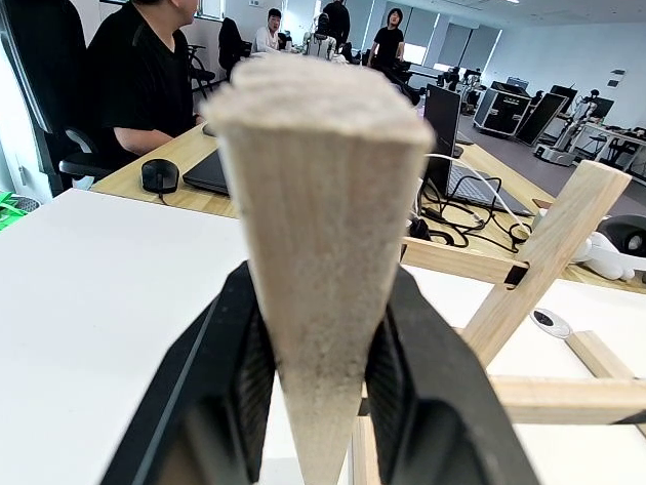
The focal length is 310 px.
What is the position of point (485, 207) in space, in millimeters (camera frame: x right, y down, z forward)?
(432, -92, 832)

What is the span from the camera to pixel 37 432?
0.698 feet

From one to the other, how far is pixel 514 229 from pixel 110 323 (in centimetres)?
79.6

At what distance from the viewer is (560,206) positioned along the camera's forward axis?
0.26 meters

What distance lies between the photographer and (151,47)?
89.5 cm

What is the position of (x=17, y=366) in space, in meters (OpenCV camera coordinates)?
(-0.249, 0.102, 0.247)

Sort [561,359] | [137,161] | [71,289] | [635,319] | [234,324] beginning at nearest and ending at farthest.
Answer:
[234,324], [71,289], [561,359], [635,319], [137,161]

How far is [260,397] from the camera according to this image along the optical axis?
65 millimetres

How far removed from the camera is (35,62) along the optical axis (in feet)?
2.73

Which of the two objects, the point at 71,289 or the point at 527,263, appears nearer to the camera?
the point at 527,263

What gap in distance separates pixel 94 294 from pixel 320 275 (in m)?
0.36

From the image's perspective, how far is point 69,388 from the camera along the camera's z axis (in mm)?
243

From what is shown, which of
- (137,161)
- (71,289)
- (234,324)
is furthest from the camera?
(137,161)

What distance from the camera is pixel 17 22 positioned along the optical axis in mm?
780

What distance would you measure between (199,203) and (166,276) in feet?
0.69

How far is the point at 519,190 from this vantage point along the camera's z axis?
1.07m

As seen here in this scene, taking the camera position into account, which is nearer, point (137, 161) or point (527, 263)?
point (527, 263)

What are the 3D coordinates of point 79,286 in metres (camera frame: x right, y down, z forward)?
(-0.259, 0.047, 0.329)

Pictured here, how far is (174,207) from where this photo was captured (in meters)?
0.50

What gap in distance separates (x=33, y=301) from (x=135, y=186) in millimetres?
291

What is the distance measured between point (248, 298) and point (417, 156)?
4.4 centimetres

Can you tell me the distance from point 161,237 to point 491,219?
0.72m

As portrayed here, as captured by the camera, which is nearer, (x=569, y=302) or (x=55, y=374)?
(x=55, y=374)
